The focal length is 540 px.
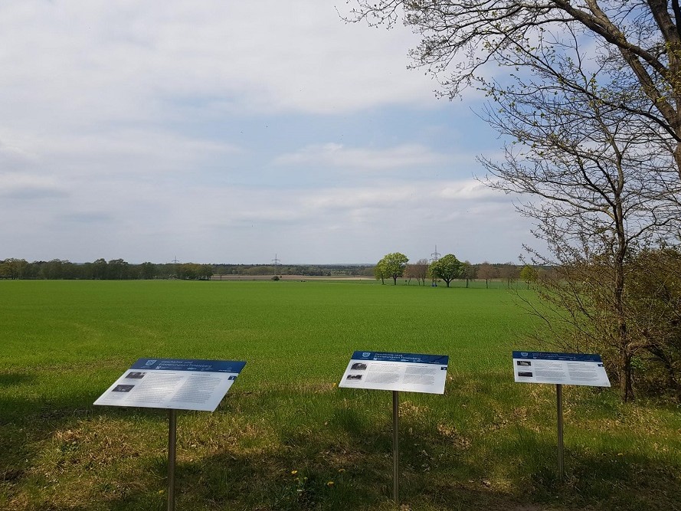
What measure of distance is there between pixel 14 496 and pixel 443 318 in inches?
1387

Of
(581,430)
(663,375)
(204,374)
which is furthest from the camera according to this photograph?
(663,375)

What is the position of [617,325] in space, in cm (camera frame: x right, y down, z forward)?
(462, 116, 891)

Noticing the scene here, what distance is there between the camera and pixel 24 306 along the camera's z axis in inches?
1779

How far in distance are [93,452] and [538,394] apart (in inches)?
283

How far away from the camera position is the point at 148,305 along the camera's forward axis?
2007 inches

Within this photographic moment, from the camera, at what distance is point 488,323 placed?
3468cm

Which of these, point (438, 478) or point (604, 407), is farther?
point (604, 407)

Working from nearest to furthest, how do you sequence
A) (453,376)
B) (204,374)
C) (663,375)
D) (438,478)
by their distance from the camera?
1. (204,374)
2. (438,478)
3. (663,375)
4. (453,376)

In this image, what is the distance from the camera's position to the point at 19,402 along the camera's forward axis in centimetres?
973

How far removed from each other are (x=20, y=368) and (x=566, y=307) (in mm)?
14785

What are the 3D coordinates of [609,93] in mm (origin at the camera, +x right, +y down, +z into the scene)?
(4303, -2597, 8556)

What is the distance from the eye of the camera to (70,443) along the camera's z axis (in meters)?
6.96

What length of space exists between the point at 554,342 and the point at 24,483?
8.96 meters

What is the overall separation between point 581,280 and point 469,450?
4.10 meters

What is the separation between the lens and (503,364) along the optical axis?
16.6 m

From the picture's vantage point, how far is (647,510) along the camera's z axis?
540 centimetres

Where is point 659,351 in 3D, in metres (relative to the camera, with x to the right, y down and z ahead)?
(5.28, 1.59, 8.84)

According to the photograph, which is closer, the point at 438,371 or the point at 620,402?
the point at 438,371

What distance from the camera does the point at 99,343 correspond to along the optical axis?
23.6 m

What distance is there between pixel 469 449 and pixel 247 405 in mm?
3725

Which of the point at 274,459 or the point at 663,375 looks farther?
the point at 663,375

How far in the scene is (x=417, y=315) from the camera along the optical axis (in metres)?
41.7
